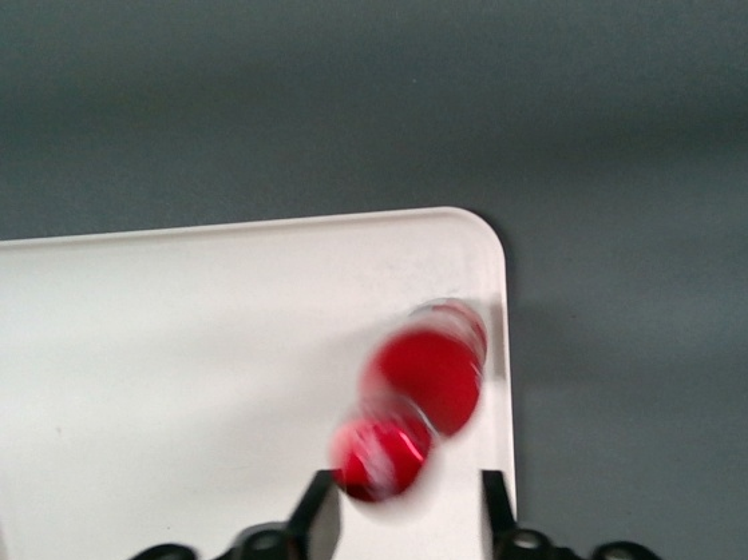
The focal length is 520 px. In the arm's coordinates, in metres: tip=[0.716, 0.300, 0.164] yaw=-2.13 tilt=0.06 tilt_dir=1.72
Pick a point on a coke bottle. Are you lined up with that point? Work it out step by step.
Coke bottle: pixel (408, 401)
Going straight down, the gripper lands at: (402, 494)
Error right in the image ~ 0.000 m
Error up in the image ~ 0.020 m
Image right, in the arm's axes = (cos(yaw), sin(yaw)) = (cos(-2.13), sin(-2.13)) = (-0.531, -0.848)
Image up, in the arm's axes = (-sin(yaw), cos(yaw)) = (0.848, -0.531)
Move = error right * image right + error up * image up = 0.000 * (-0.531, -0.848) + 0.020 * (0.848, -0.531) = (0.017, -0.011) m
New position = tip + move = (0.716, 0.300) + (0.017, -0.011) = (0.733, 0.289) m
Length of the move = sqrt(0.017**2 + (-0.011)**2) = 0.02025 m
Lined up (within 0.02 m)? 0.02025 >= 0.02, so no
